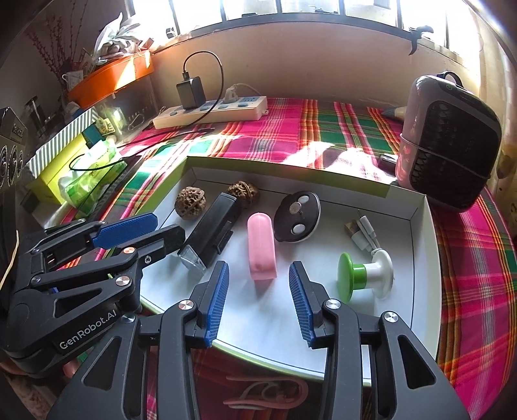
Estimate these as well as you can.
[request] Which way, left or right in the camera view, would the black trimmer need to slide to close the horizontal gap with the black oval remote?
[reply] right
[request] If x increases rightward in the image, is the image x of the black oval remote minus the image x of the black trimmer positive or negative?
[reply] positive
